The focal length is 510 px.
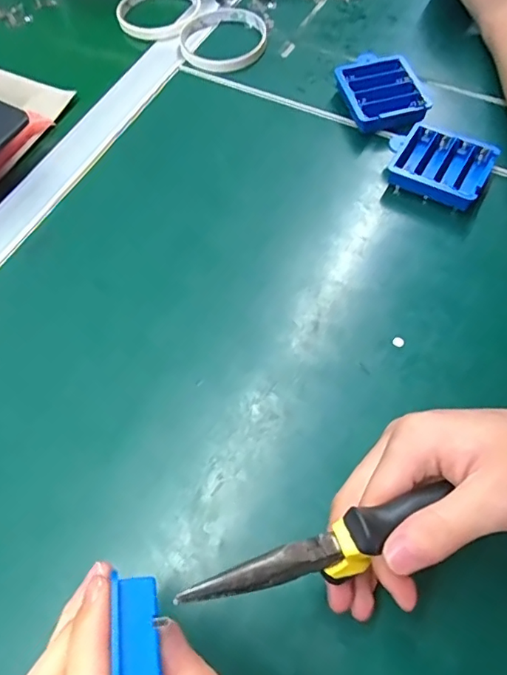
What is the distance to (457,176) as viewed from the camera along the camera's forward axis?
0.415 m

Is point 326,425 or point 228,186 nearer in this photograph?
point 326,425

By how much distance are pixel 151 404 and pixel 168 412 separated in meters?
0.013

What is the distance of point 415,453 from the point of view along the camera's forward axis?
22.8 centimetres

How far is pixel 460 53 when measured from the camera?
475 mm

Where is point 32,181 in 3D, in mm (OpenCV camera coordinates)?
(-179, -127, 420)

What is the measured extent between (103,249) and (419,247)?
0.788 feet

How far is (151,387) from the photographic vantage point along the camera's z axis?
34.0 cm

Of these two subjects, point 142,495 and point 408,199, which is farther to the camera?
point 408,199

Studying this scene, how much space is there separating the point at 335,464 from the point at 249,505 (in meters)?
0.056

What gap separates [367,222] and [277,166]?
0.095 m

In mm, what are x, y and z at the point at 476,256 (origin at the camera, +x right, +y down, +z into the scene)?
(162, -59, 370)

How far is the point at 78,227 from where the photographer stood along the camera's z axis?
1.313ft

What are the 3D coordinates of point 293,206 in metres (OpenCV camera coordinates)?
(0.032, -0.104, 0.408)

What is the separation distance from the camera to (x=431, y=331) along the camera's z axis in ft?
1.133

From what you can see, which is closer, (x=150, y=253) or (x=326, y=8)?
(x=150, y=253)

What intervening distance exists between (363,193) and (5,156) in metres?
0.295

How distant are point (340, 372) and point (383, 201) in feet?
0.525

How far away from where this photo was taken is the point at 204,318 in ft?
1.187

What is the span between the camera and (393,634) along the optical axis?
26.0cm

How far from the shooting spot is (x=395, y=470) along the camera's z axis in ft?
0.760

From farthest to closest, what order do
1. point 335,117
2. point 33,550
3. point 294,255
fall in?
point 335,117 > point 294,255 > point 33,550

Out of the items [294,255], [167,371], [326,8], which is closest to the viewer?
[167,371]
